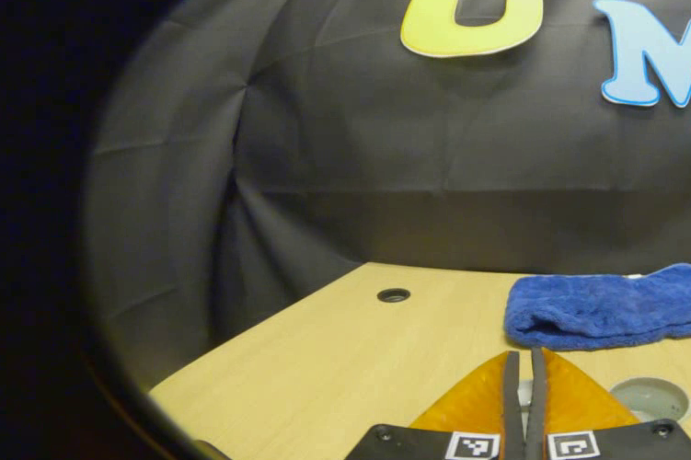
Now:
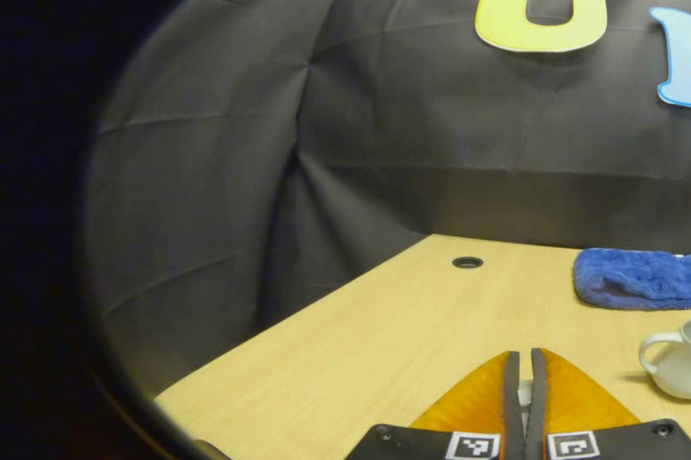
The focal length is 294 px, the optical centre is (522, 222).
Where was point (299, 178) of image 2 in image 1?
[238, 205]
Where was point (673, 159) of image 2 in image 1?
[623, 166]
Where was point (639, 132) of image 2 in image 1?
[581, 138]
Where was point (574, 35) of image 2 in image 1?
[505, 34]
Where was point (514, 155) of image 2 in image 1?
[442, 173]
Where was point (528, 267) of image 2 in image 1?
[459, 298]
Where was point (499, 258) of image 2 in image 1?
[429, 290]
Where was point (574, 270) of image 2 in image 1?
[507, 303]
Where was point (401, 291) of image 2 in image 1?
[316, 331]
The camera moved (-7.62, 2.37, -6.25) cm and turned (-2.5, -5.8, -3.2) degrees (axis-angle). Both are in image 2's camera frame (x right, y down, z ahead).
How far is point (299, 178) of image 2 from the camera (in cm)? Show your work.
Match in image 1: (238, 205)
Lens distortion: too large to triangulate
Depth ≈ 63.3 cm
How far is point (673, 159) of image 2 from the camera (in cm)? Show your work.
Match in image 1: (623, 166)
Lens distortion: too large to triangulate
Depth ≈ 57.9 cm
